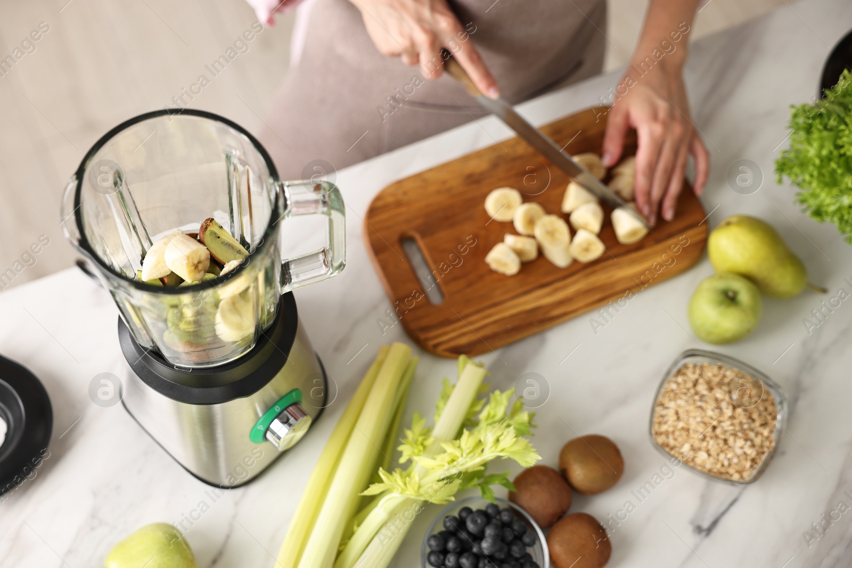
Need depth of the glass jar of oats @ (718, 417) from the camera. Answer in a sentence.
The camera is 0.752 m from the glass jar of oats @ (718, 417).

Need to know if the green pear @ (756, 255) is further from the camera than the blender @ (195, 321). Write 1 for yes and 0 for no.
1

From this vantage point, how far off is the kiwi fruit @ (541, 494)? Tell me briefly.
Somewhere near 0.730 m.

What's the distance from my viewpoint to the spot at (761, 268)? Tell me briefly.
0.808 m.

Between the kitchen knife @ (537, 138) and the spot at (281, 143), which is further from where the shot was taken? Tell me briefly.
Farther: the spot at (281, 143)

What's the range from the camera to the spot at (469, 174)? Tell me briefly.
About 0.882 m.

